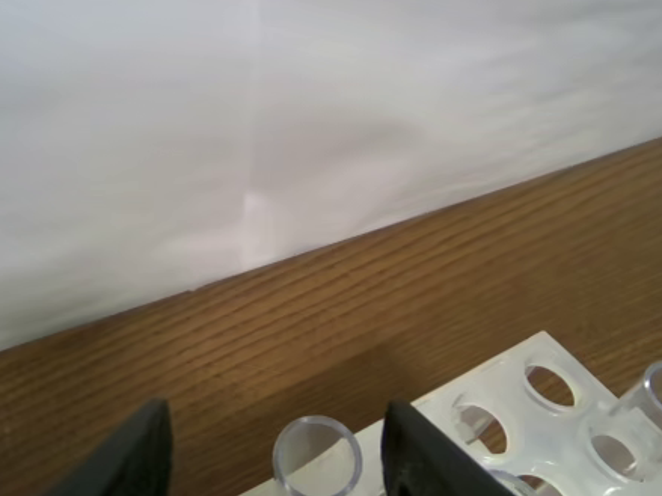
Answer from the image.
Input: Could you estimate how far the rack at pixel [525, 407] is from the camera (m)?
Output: 0.150
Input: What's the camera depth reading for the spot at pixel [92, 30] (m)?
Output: 0.165
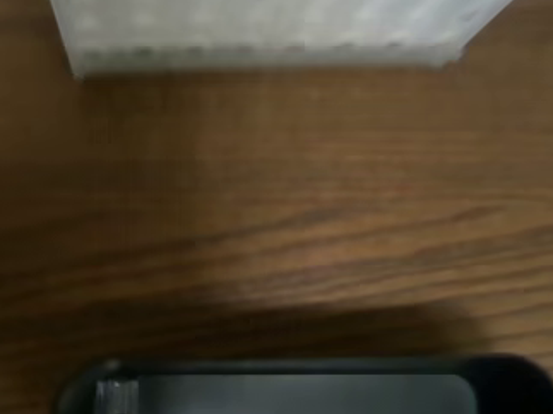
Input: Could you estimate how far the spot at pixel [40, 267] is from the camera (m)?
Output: 0.223
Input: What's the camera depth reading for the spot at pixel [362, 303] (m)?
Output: 0.251
